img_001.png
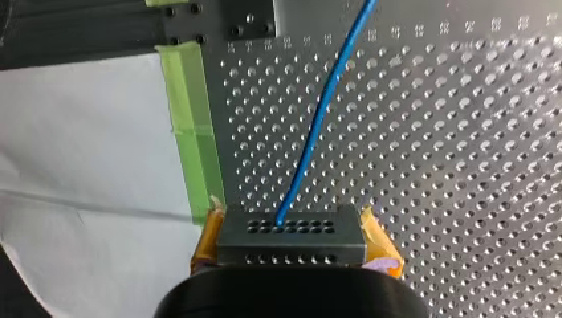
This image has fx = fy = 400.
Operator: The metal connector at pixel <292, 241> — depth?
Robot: Roughly 110 millimetres.
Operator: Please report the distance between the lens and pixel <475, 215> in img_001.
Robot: Roughly 391 millimetres.
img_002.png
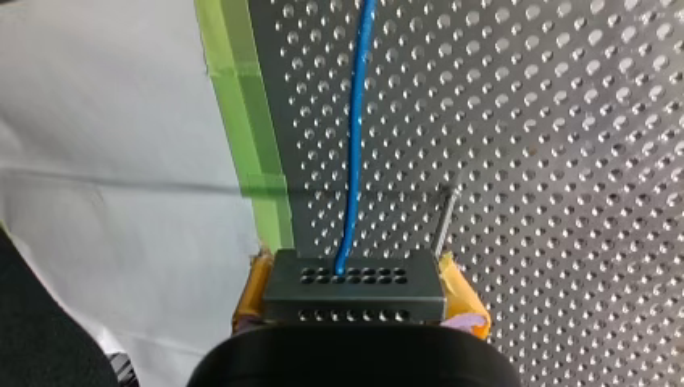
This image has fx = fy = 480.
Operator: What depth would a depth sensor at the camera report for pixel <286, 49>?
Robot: Roughly 399 millimetres.
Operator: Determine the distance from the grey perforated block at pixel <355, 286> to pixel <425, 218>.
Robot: Roughly 322 millimetres.
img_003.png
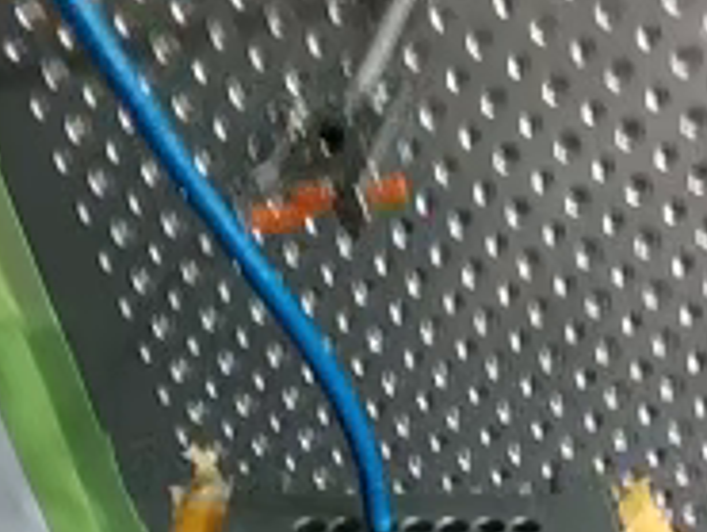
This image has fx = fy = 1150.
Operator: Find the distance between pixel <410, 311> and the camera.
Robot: Roughly 414 millimetres.
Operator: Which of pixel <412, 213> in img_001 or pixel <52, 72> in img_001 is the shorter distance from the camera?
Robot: Pixel <412, 213> in img_001.
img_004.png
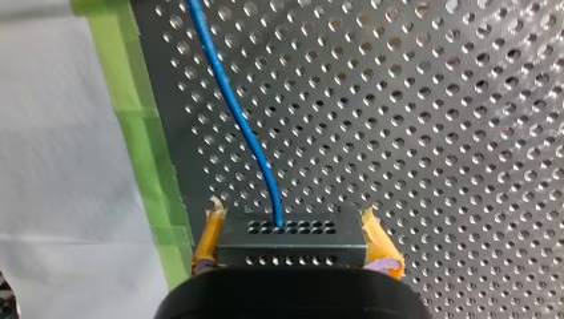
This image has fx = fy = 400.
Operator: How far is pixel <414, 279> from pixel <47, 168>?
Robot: Roughly 388 millimetres.
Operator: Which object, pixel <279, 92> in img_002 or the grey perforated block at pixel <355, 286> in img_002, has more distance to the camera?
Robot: Pixel <279, 92> in img_002.
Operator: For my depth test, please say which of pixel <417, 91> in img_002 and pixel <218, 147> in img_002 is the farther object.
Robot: Pixel <218, 147> in img_002.
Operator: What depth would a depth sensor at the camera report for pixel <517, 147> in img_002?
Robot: Roughly 375 millimetres.
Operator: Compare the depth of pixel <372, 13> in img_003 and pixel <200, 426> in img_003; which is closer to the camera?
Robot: Pixel <372, 13> in img_003.
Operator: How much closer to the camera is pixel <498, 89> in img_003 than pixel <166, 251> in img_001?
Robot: 164 millimetres.
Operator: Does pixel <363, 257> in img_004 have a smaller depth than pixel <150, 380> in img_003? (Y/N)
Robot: Y.
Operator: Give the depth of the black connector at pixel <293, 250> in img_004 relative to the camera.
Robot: Roughly 110 millimetres.
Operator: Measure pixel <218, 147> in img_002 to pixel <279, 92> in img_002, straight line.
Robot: Roughly 90 millimetres.
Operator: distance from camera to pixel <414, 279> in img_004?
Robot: Roughly 394 millimetres.
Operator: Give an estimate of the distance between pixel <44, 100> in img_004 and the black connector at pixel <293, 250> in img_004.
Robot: Roughly 354 millimetres.
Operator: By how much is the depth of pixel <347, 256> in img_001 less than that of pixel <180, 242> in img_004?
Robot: 310 millimetres.
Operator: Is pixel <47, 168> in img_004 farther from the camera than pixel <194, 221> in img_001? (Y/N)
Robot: N.
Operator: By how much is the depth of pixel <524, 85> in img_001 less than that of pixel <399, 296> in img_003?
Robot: 74 millimetres.
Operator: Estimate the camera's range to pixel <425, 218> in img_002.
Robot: Roughly 429 millimetres.
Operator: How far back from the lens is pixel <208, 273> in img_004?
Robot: Roughly 84 millimetres.
